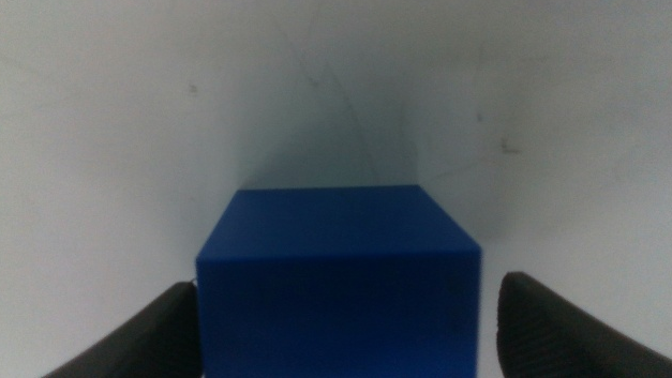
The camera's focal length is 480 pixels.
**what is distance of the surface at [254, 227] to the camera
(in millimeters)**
That's 113 mm.

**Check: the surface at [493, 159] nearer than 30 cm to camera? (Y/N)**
Y.

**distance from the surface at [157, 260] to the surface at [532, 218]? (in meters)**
My estimate is 0.108 m.

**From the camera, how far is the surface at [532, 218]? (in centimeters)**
About 13.8 cm from the camera.

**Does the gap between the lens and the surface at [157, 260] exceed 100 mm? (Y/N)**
Y.

